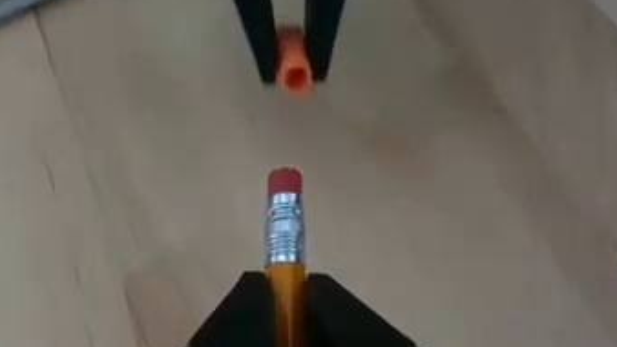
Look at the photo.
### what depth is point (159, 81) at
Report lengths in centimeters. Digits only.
22.2

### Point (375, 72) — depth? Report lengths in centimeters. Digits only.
21.4

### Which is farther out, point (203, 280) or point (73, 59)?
point (73, 59)

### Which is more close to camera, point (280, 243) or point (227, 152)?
point (280, 243)

